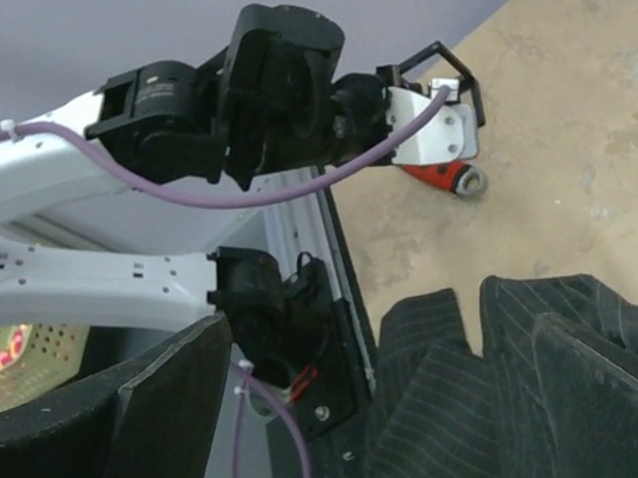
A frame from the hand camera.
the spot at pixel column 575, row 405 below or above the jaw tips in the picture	below
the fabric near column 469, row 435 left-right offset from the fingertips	6.4 cm right
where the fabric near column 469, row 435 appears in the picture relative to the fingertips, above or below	below
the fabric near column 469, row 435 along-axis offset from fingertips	12.7 cm
